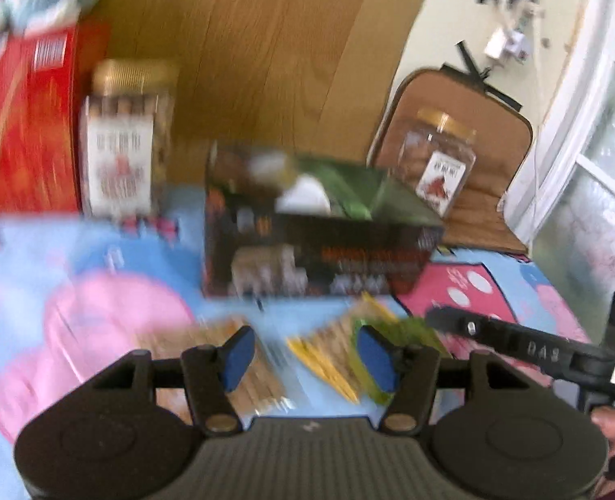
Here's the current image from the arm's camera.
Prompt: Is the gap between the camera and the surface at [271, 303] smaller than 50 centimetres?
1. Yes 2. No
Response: 1

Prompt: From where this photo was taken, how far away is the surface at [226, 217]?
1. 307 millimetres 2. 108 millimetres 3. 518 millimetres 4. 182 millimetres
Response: 4

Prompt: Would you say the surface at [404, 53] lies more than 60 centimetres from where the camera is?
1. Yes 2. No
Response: 2

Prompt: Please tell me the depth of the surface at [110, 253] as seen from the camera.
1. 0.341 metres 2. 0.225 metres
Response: 2

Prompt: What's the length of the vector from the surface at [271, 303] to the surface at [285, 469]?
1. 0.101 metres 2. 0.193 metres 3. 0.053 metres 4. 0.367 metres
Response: 2

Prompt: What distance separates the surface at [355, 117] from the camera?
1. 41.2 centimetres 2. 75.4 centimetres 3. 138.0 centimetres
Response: 1

